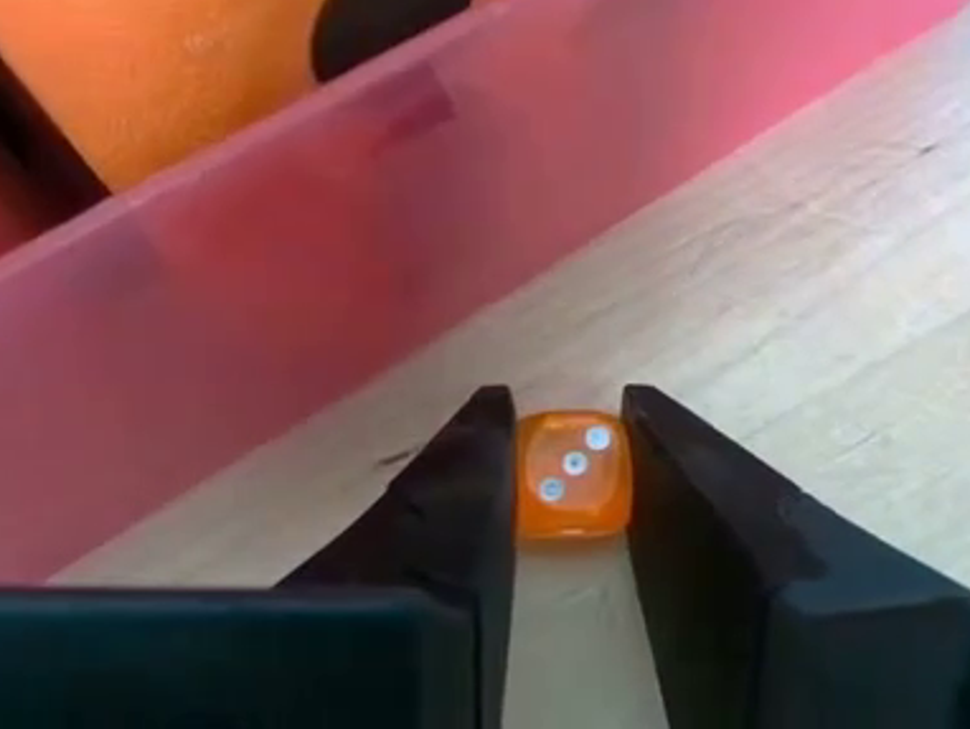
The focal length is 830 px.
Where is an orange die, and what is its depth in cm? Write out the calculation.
Pixel: (575, 504)
Opposite edges: (575, 412), (575, 537)
Size in pixels = 537 - 412 = 125 px
Actual size ≈ 1.5 cm
Distance = focal length · actual size / size in pixels = 830 · 1.5 / 125 = 10.0 cm
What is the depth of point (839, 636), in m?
0.049
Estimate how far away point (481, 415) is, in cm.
9.4
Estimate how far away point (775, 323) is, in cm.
13.4
